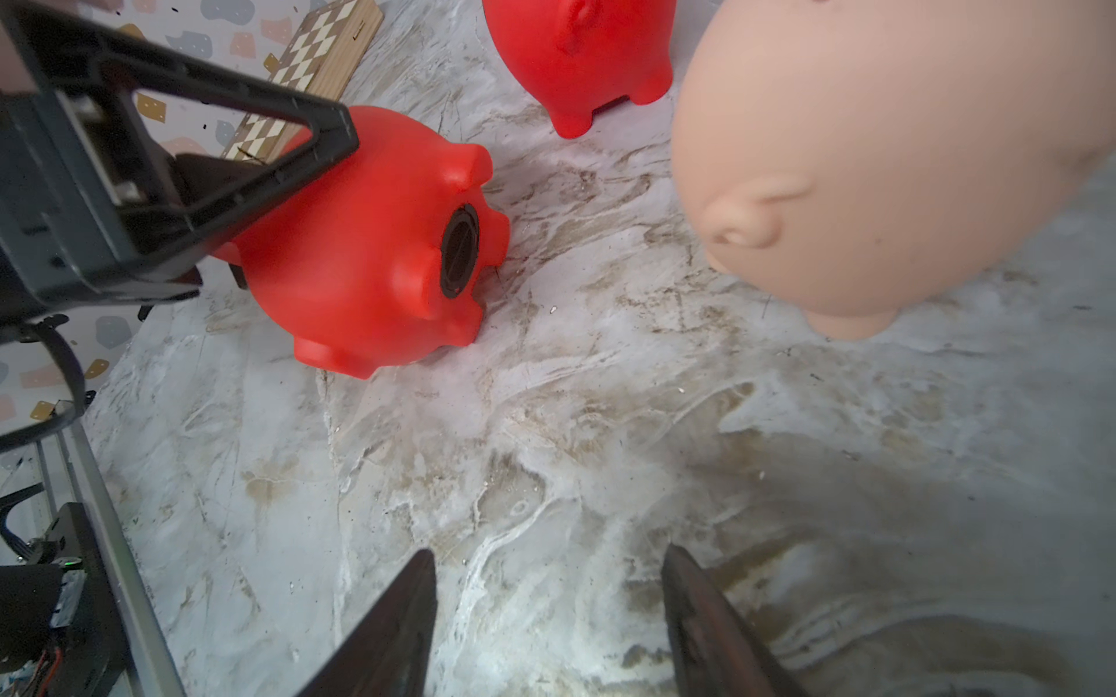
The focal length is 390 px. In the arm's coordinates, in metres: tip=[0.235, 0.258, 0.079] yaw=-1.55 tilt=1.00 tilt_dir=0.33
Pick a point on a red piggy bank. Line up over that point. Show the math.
Red piggy bank: at (583, 51)
Spot straight below the gripper: (626, 566)
Offset right in the picture ≈ 0.013 m (measured parallel to the ground, though from here the point appears left of the landing spot)
Offset up in the picture ≈ 0.205 m
Picture right, in the arm's axes = (cos(yaw), sin(yaw)) = (cos(-1.55), sin(-1.55)) = (0.021, -1.000)
Picture up, in the arm's axes = (-sin(yaw), cos(yaw)) = (1.000, 0.021)
Move = offset right × picture right + offset up × picture up = 0.013 × (0.021, -1.000) + 0.205 × (1.000, 0.021) = (0.205, -0.009) m
New position = tip + move = (0.235, 0.258) + (0.205, -0.009) = (0.440, 0.249) m
Distance to move = √(0.205² + (-0.009)²) = 0.205 m
Lined up before the move (within 0.02 m)? 0.205 ≥ 0.02, so no
